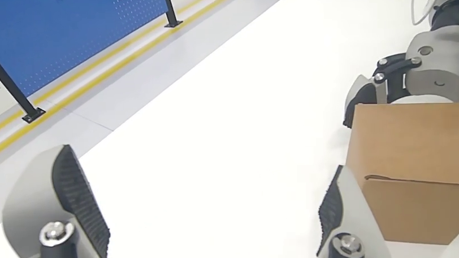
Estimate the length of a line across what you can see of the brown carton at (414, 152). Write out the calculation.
True size ≈ 11.3 cm
Edges: (391, 104), (454, 237)
Apparent size = √((454 − 391)² + (237 − 104)²) = 147 px
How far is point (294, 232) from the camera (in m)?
0.247
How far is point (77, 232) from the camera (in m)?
0.086
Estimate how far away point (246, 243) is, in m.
0.251
